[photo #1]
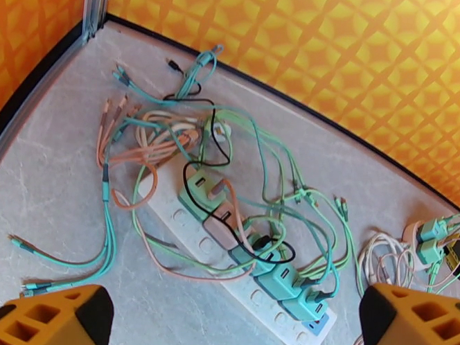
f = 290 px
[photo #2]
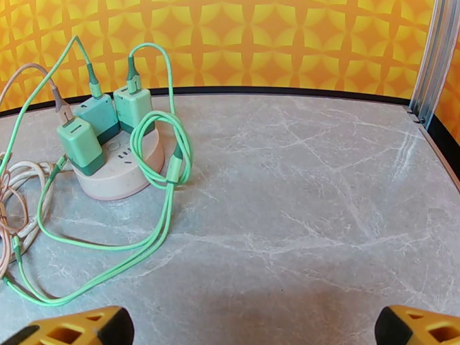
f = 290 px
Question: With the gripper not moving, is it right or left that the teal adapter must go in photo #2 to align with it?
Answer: Right.

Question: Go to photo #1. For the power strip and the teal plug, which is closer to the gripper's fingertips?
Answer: The teal plug.

